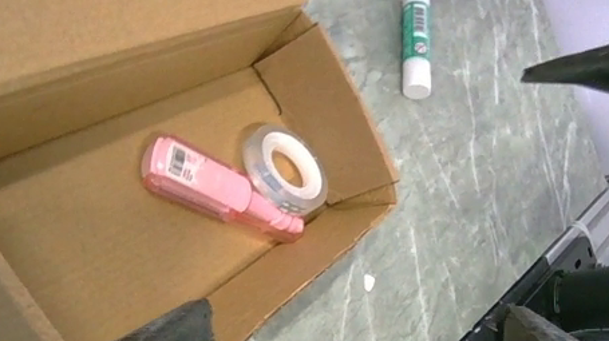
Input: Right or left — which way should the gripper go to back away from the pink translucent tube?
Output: right
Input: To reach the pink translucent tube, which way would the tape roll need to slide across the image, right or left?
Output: left
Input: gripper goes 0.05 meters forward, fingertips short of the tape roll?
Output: yes
